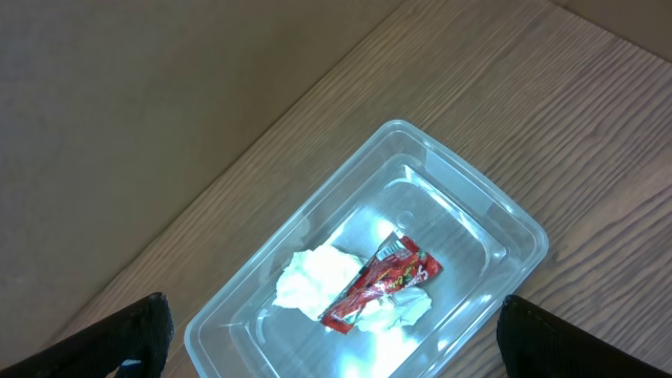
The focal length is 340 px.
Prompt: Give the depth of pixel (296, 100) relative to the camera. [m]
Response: approximately 0.51 meters

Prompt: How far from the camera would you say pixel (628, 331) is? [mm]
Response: approximately 329 millimeters

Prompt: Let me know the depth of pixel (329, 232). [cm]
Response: approximately 43 centimeters

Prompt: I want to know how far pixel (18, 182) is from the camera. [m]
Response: approximately 0.32 meters

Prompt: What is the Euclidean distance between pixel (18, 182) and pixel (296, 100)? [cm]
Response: approximately 33 centimeters

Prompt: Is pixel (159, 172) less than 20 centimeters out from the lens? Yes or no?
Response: no

